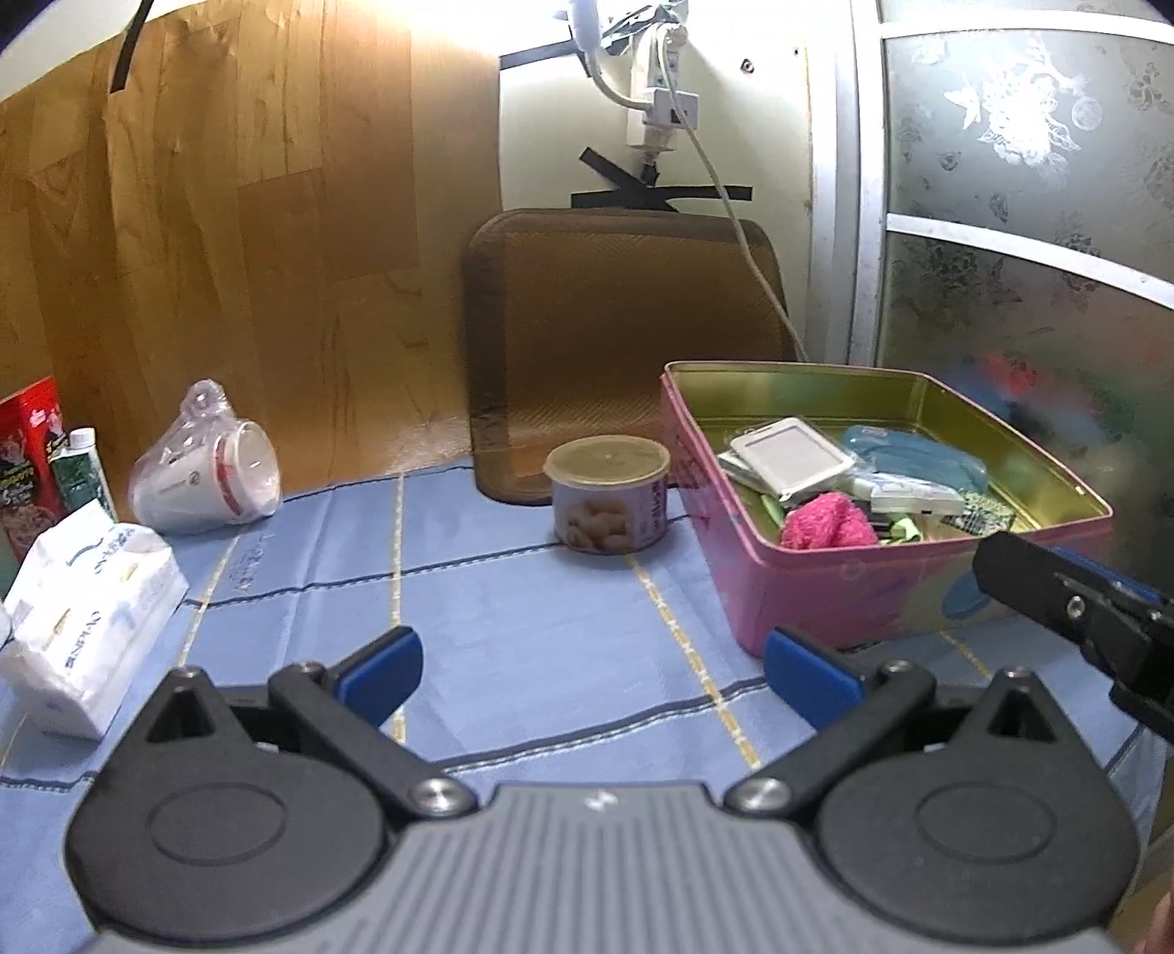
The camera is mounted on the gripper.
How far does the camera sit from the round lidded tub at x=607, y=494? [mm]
Estimated at 352 mm.
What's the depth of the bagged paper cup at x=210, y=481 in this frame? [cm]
40 cm.
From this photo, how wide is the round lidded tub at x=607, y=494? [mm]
The round lidded tub at x=607, y=494: about 77 mm.
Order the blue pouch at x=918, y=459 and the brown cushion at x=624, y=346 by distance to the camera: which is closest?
The blue pouch is closest.
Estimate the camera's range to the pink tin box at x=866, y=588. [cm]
The pink tin box at x=866, y=588 sits about 26 cm away.
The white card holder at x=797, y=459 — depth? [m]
The depth is 0.41 m.
